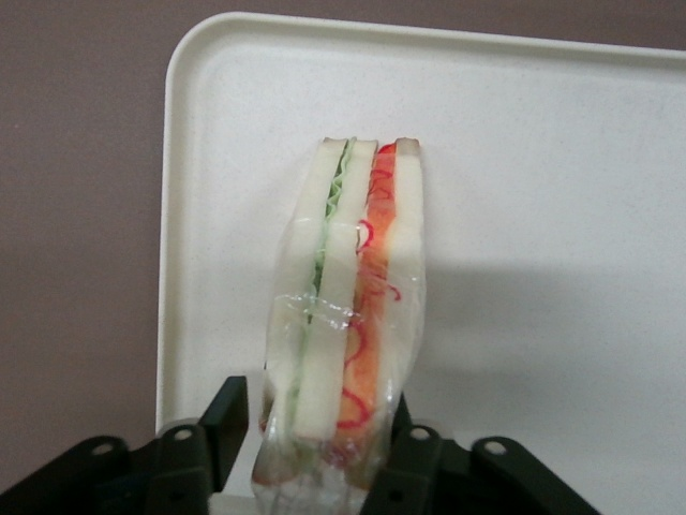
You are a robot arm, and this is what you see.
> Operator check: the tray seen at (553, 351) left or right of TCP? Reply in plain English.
The tray seen at (553, 351) lies to the gripper's right.
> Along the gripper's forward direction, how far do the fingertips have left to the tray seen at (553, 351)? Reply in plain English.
The approach-axis offset between the TCP and the tray seen at (553, 351) is 5.2 cm.
